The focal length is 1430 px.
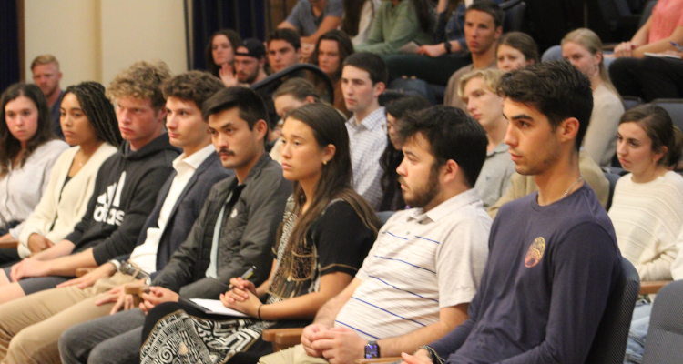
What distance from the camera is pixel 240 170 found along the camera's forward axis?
17.7ft

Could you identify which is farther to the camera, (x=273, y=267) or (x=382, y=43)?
(x=382, y=43)

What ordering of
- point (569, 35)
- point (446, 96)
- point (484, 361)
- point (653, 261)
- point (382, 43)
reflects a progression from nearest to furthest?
1. point (484, 361)
2. point (653, 261)
3. point (569, 35)
4. point (446, 96)
5. point (382, 43)

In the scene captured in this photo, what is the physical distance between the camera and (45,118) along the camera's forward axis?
27.2 ft

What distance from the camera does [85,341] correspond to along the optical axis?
5055 millimetres

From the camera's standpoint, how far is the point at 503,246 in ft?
10.5

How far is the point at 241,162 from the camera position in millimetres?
5320

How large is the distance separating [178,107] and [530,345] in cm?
327

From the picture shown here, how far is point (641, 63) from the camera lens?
24.6 feet

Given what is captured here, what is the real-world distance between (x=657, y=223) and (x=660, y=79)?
2684 millimetres

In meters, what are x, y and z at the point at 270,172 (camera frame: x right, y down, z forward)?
(-0.26, -0.03, 5.18)

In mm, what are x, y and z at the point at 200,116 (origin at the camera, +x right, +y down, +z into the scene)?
(-590, -273, 5996)

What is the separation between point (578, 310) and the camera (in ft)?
8.91

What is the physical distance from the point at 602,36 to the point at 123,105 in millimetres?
4110

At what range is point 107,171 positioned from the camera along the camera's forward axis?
268 inches

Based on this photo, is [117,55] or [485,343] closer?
[485,343]

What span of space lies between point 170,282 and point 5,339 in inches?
37.2

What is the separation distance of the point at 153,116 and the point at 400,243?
3103 millimetres

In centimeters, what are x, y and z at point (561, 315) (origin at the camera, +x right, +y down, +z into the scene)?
(42, 26, 275)

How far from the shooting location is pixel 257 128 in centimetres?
543

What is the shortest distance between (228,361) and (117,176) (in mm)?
2583

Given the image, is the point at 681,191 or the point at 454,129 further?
the point at 681,191

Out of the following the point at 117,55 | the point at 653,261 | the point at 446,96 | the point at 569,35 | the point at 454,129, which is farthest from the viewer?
the point at 117,55
